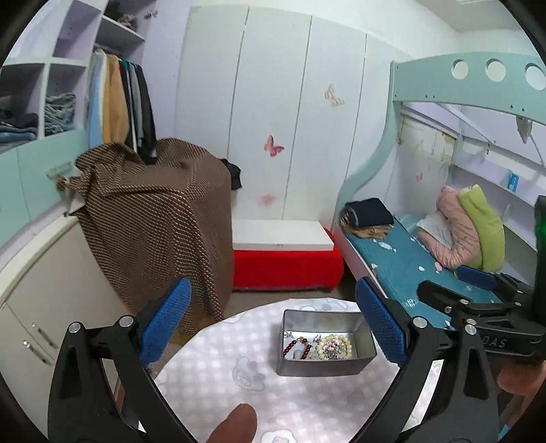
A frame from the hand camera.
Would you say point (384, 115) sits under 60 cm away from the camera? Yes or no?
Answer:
No.
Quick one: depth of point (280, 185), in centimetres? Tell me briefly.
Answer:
Seen from the camera, point (280, 185) lies at a depth of 134.5 cm.
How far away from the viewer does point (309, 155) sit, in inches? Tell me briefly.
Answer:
The camera is separated from point (309, 155) by 50.1 in.
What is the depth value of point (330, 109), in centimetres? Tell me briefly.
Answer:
The depth of point (330, 109) is 114.5 cm.
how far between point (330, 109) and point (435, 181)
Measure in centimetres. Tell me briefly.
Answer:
The distance of point (330, 109) from point (435, 181) is about 117.5 cm.
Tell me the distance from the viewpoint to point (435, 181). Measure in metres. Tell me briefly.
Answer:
Measured from the camera, point (435, 181) is 1.425 m away.
